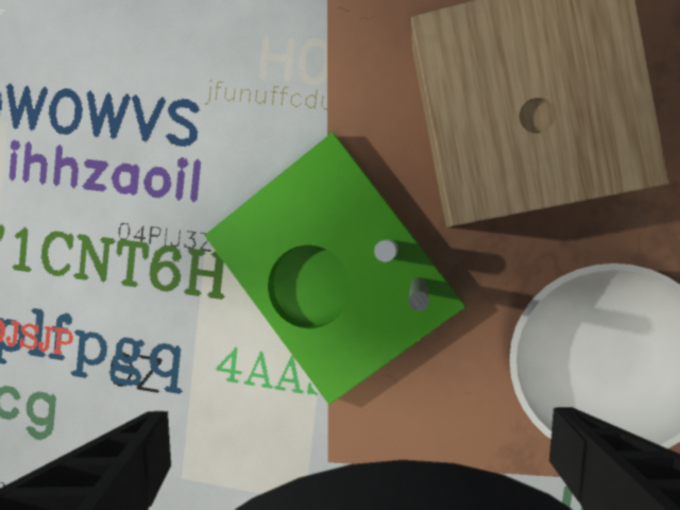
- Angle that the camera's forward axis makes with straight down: 9 deg
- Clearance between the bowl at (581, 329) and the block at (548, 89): 3.0 cm
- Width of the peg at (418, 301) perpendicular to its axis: 0.8 cm
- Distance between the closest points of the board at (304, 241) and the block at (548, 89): 1.7 cm
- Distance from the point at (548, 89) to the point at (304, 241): 13.4 cm
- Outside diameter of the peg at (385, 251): 1.0 cm
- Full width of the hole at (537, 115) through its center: 1.5 cm
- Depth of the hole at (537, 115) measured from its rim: 0.5 cm
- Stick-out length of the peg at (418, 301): 6.6 cm
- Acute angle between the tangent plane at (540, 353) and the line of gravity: 69 deg
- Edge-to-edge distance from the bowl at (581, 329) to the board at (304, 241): 2.5 cm
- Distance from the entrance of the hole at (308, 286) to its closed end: 1.2 cm
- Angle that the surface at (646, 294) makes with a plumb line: 44 deg
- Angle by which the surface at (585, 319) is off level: 0 deg
